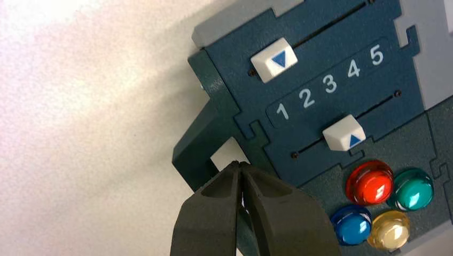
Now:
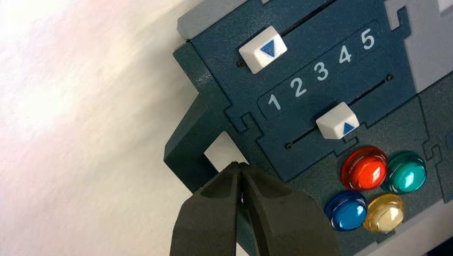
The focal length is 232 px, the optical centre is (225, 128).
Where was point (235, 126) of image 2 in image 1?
moved
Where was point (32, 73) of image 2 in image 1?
out of view
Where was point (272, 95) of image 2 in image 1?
moved
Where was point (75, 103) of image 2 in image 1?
[168, 23]
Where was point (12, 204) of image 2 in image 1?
[81, 123]
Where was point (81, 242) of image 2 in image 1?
[136, 181]
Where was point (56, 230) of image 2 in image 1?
[115, 161]
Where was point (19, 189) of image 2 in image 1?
[92, 107]
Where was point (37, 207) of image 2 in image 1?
[103, 131]
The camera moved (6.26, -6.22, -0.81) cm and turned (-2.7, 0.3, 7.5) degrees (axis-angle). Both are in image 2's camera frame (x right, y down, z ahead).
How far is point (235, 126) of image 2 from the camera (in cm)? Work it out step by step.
Same point in image 1: it moved, so can't triangulate
Depth ~ 11.4 cm
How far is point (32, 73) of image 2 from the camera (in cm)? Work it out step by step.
Same point in image 1: out of view, so can't triangulate
Depth ~ 16.6 cm
